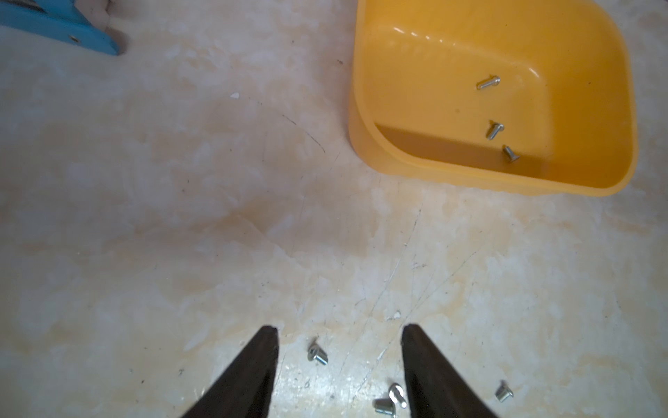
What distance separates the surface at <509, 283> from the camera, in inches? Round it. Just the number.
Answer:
9
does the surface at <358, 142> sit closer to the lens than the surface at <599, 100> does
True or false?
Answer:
True.
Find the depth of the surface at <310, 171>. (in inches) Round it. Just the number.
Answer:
8
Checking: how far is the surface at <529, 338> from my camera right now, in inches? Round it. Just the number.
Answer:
9
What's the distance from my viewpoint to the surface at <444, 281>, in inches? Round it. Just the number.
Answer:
8
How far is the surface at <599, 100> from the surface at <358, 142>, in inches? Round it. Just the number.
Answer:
9
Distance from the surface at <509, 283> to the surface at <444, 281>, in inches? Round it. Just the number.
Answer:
3
